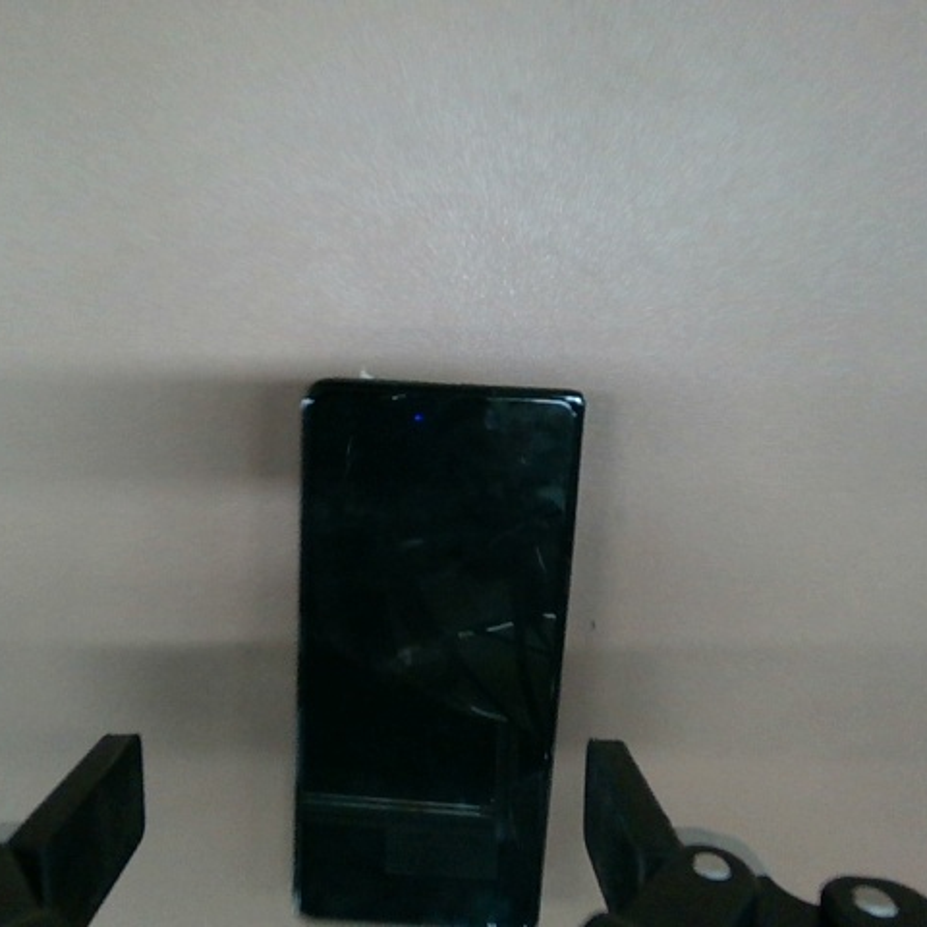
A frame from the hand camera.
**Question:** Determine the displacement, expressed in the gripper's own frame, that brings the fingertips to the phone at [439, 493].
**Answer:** 1.7 cm right, 5.5 cm up, 2.7 cm forward

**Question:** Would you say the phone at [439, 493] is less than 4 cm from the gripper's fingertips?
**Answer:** No

